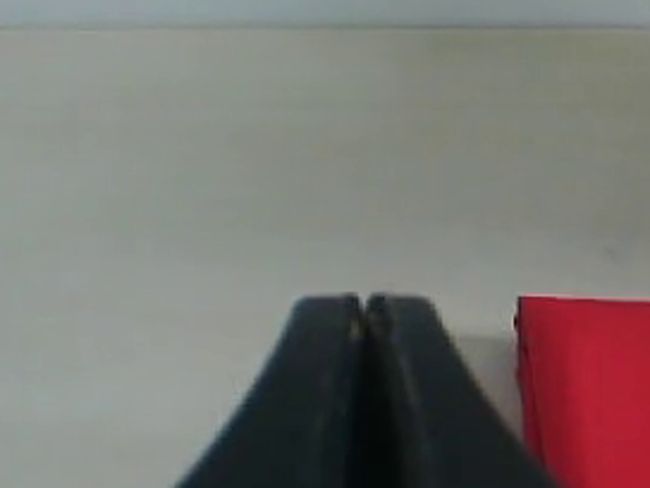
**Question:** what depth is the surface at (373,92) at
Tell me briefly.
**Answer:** The distance from the camera to the surface at (373,92) is 24.5 inches.

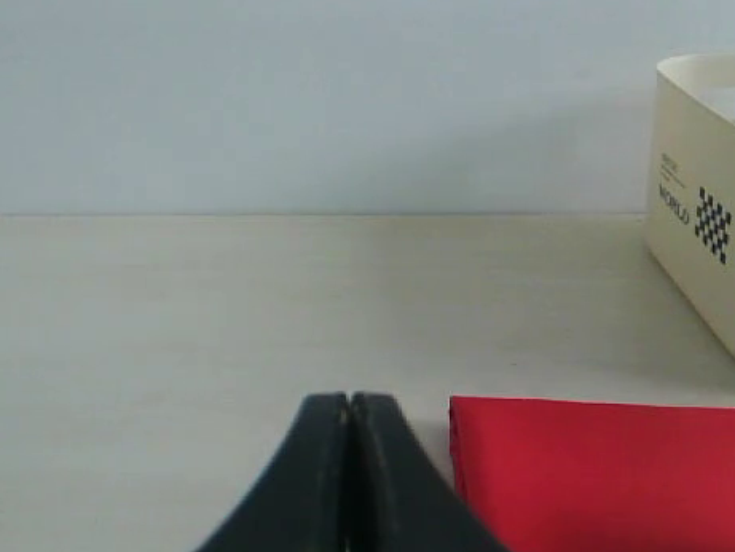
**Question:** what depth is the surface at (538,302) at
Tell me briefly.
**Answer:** The distance from the camera to the surface at (538,302) is 21.9 inches.

